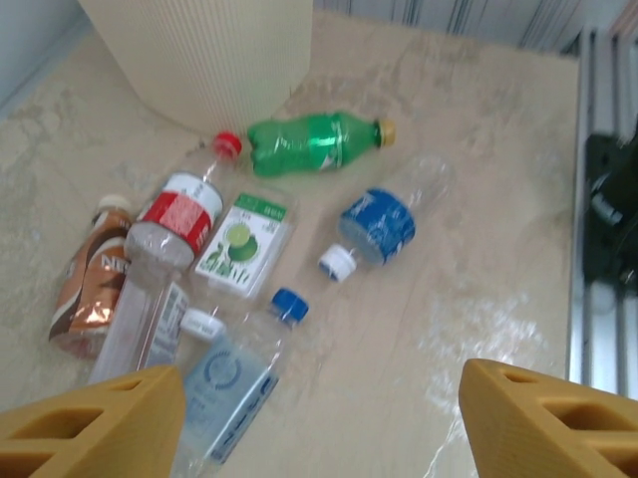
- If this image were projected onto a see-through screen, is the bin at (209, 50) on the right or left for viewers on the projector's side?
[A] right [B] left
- B
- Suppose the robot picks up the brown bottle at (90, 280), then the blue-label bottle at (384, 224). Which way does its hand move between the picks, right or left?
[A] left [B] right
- B
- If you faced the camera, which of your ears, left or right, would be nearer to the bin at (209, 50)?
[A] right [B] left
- A
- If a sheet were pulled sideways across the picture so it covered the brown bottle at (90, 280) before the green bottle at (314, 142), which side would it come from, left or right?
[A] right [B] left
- B
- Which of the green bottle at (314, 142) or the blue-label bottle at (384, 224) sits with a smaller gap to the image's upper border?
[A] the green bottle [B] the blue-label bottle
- A
